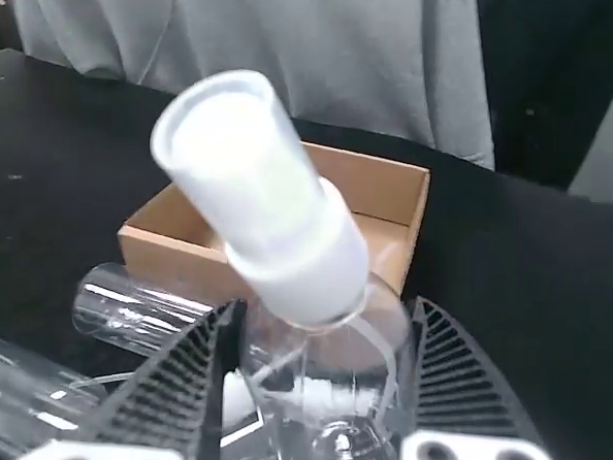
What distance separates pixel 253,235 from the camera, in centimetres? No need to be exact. Roughly 8 cm from the viewpoint.
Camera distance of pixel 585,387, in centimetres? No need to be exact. 25 cm.
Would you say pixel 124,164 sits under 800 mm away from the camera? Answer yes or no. Yes
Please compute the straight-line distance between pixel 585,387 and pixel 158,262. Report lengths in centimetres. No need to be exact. roughly 24 cm
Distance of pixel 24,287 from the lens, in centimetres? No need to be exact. Pixel 24,287 sits about 29 cm away.
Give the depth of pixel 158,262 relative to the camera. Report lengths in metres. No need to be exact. Looks like 0.27 m.
